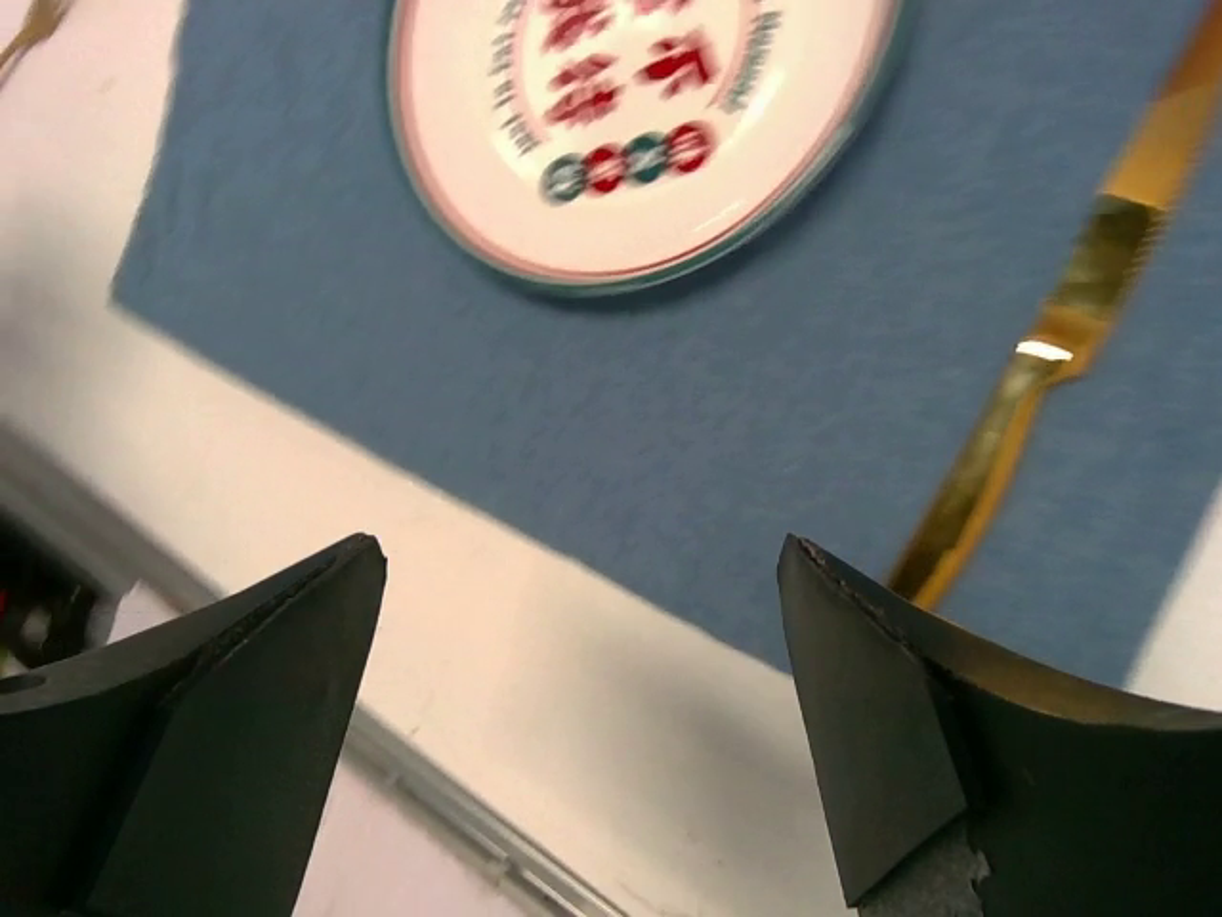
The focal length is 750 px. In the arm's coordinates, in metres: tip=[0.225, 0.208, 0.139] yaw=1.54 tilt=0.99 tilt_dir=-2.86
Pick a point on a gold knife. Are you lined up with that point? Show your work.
Gold knife: pixel (1070, 325)
Spot straight below the gripper: (742, 530)
Gap right in the image ≈ 0.099 m
Gap up in the image ≈ 0.063 m
Image right, in the arm's axes = (cos(yaw), sin(yaw)) = (cos(1.54), sin(1.54)) = (0.031, 1.000)
Image up, in the arm's axes = (-sin(yaw), cos(yaw)) = (-1.000, 0.031)
Move = gap right × image right + gap up × image up = 0.099 × (0.031, 1.000) + 0.063 × (-1.000, 0.031) = (-0.060, 0.101) m
New position = tip + move = (0.225, 0.208) + (-0.060, 0.101) = (0.165, 0.309) m
Length of the move = √((-0.060)² + 0.101²) = 0.117 m
Lined up (within 0.02 m)? 0.117 ≥ 0.02, so no
